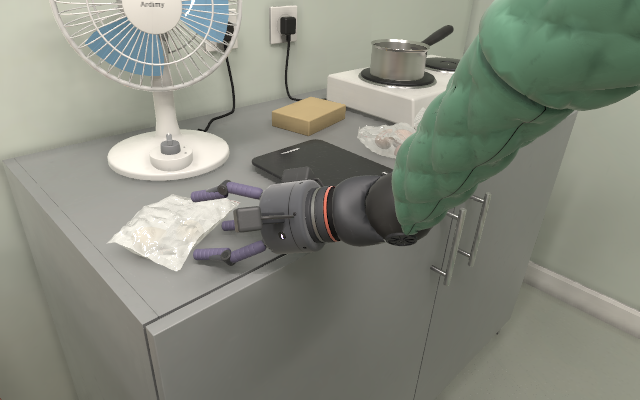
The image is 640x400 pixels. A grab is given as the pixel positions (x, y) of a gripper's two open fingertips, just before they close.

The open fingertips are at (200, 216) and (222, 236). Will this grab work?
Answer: No

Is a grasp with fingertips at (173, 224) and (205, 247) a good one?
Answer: Yes

